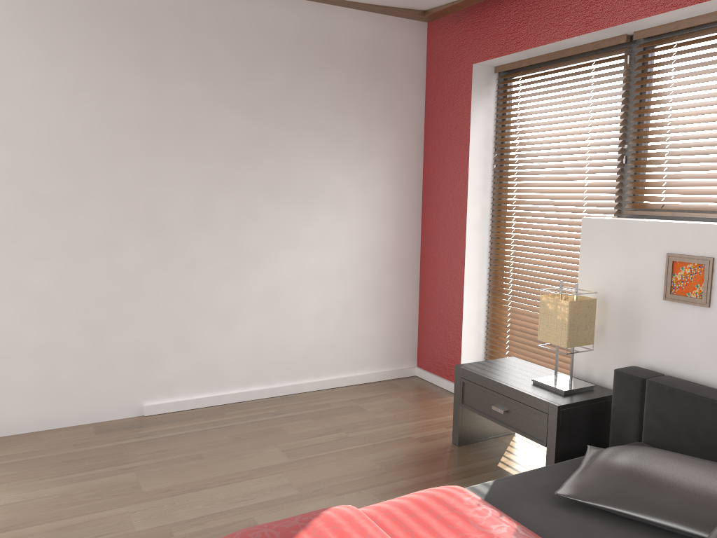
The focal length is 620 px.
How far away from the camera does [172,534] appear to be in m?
2.35

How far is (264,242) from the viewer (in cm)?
383

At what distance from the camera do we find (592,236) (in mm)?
2969

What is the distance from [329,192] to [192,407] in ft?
5.16

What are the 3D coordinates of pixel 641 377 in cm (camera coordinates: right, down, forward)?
(117, 45, 256)

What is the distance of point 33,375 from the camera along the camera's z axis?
3283 millimetres

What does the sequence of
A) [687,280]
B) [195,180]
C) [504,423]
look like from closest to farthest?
[687,280], [504,423], [195,180]

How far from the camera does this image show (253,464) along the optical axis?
9.73 ft

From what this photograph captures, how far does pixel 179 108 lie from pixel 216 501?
83.4 inches

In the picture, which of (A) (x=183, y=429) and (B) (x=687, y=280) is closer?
(B) (x=687, y=280)

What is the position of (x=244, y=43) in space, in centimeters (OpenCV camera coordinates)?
(-66, -132, 363)

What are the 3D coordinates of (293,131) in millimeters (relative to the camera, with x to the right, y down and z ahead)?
(-404, -850, 3835)

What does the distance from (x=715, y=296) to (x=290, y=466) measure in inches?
78.1

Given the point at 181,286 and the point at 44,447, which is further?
the point at 181,286

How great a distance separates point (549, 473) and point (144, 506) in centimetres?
162

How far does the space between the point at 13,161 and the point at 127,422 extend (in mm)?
1510

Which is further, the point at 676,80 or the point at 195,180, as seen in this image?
the point at 195,180

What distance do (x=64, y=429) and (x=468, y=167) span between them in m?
2.79

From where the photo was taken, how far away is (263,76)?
371 cm

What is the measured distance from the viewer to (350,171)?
13.3ft

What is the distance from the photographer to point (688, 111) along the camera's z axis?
283cm

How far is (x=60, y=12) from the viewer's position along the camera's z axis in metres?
3.15

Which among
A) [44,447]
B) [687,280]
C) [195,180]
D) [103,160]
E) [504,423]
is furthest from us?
[195,180]
